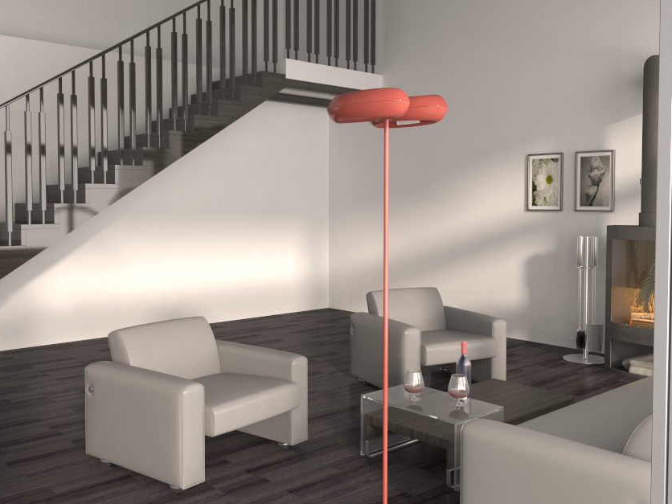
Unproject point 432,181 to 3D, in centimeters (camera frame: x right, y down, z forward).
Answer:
(112, -82, 821)

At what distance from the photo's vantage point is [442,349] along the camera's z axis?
202 inches

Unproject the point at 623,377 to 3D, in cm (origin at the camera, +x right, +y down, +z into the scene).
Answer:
(236, 103, 582)

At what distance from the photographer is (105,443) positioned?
3.87 meters

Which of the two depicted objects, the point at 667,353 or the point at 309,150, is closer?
the point at 667,353

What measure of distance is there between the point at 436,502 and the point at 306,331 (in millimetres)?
4575

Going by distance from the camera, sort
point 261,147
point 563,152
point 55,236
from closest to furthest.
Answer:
1. point 55,236
2. point 563,152
3. point 261,147

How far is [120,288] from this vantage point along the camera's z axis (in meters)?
7.69

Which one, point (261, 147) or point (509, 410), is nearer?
point (509, 410)

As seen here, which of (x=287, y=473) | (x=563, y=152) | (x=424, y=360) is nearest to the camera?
(x=287, y=473)

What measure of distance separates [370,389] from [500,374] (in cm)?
100

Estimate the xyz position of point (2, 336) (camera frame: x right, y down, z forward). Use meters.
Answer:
(-3.19, 0.81, 6.92)

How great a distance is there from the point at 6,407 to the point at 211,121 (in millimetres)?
3375

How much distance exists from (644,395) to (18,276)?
5.74 m

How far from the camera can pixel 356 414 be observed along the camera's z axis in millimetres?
4837

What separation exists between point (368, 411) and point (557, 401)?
115 centimetres

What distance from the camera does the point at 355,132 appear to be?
30.0 ft

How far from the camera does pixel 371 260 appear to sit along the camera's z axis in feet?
29.6

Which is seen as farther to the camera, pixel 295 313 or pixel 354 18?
pixel 295 313

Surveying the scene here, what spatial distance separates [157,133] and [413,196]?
3.13 metres

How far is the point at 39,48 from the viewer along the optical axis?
6984mm

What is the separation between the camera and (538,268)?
7.23 meters

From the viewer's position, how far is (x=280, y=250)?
9098 mm
